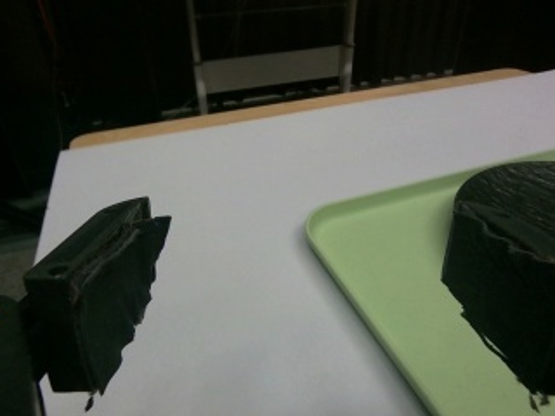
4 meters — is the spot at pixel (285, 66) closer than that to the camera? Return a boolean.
True

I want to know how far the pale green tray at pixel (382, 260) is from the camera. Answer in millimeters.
269

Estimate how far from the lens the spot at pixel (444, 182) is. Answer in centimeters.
34

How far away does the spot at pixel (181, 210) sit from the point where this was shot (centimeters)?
33

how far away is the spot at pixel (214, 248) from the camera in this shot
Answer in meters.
0.29

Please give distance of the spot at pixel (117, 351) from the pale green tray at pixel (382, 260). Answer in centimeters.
22

